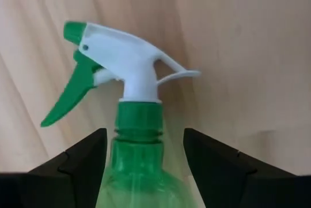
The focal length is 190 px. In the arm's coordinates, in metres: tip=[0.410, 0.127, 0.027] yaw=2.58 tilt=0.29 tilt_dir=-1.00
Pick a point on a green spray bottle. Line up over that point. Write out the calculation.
Green spray bottle: at (137, 161)
Spot straight below the gripper: (146, 138)
Error right in the image ≈ -0.004 m
Error up in the image ≈ -0.012 m
Image right, in the arm's axes = (cos(yaw), sin(yaw)) = (cos(2.58), sin(2.58)) = (-0.846, 0.533)
Image up, in the arm's axes = (-sin(yaw), cos(yaw)) = (-0.533, -0.846)
Move = error right × image right + error up × image up = -0.004 × (-0.846, 0.533) + (-0.012) × (-0.533, -0.846) = (0.010, 0.008) m
Goal = tip + move = (0.410, 0.127) + (0.010, 0.008) = (0.420, 0.135) m
Distance to move = √(0.010² + 0.008²) = 0.013 m
Lined up already (within 0.02 m)? 0.013 < 0.02, so yes
